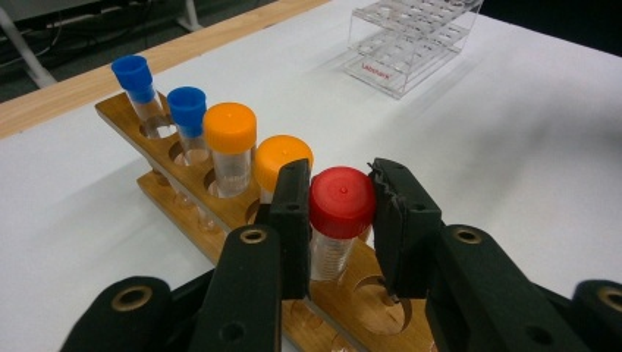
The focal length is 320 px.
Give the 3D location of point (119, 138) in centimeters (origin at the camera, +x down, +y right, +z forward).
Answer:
(-3.6, -17.9, 29.5)

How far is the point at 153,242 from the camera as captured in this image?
0.226 metres

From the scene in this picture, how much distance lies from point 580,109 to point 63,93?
59.1 centimetres

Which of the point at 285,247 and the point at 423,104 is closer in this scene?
the point at 285,247

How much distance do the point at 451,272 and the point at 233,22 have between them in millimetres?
537

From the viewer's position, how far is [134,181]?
26.3cm

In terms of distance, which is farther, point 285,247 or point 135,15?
point 135,15

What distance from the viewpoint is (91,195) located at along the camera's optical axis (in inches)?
9.88

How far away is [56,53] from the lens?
59.29 inches

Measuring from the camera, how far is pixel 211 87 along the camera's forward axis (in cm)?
35.5

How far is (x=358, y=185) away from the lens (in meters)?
0.091

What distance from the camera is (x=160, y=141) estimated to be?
0.173 metres

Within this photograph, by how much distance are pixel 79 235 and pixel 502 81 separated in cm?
46.0

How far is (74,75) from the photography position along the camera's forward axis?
55.16 inches

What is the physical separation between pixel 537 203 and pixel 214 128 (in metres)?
0.271

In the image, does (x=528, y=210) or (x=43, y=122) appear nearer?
(x=528, y=210)

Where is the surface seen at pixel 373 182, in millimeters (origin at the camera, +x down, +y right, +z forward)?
(2, 18, 91)
